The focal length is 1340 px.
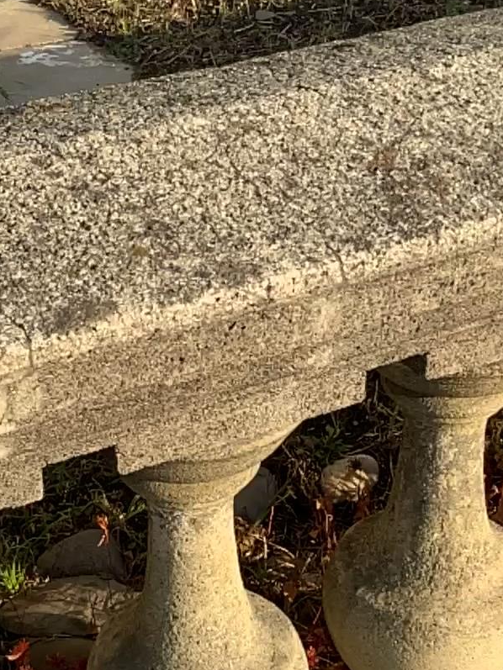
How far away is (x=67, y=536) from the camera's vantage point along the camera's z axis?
5.81 ft

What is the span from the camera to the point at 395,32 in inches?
43.7

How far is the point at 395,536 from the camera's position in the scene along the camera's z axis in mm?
1239

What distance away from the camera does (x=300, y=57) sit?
103cm

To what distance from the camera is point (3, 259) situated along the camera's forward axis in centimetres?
78

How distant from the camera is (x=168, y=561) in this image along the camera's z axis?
1091mm

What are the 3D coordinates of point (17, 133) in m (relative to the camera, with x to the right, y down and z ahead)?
(-0.16, -0.14, 0.91)

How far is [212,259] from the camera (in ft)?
2.62

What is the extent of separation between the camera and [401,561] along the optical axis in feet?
4.04

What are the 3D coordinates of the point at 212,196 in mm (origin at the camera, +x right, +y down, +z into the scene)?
(-25, -86, 850)

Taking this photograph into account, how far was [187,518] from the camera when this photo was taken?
1.07 meters
